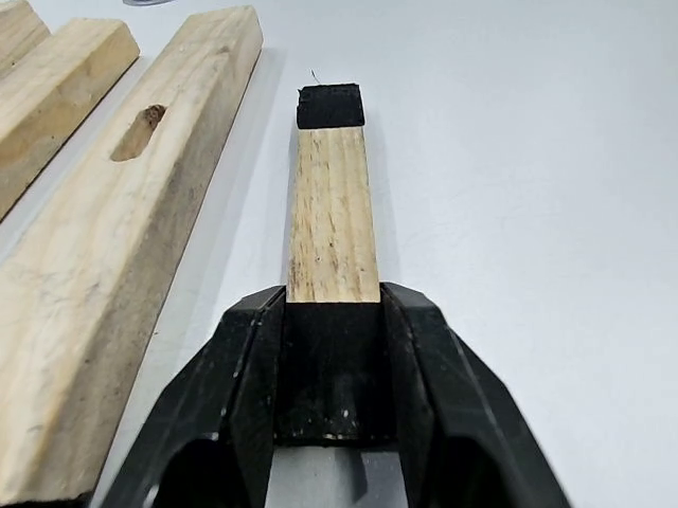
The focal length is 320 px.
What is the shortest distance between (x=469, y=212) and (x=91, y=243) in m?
0.129

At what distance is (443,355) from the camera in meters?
0.063

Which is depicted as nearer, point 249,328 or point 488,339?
point 249,328

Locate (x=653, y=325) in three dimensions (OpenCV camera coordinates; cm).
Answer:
(10.1, 1.6, 10.1)

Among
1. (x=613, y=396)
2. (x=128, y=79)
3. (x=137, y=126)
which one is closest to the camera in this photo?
(x=613, y=396)

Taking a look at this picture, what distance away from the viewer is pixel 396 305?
7.8cm

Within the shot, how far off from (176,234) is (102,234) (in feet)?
0.079

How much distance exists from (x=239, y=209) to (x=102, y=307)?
0.067 meters

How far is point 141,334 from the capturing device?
0.097m

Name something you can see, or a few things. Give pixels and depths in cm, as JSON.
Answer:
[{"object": "crossbar", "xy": [328, 204], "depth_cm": 11.5}]

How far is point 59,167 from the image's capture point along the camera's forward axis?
0.159 metres

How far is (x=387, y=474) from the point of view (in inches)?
3.26

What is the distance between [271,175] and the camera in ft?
0.476

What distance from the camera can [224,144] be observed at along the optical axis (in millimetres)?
157

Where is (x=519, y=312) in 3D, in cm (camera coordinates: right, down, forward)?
(6.0, 1.2, 10.5)

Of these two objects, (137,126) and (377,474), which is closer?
(377,474)

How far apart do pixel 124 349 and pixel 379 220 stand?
0.313ft

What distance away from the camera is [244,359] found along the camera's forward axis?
0.064m
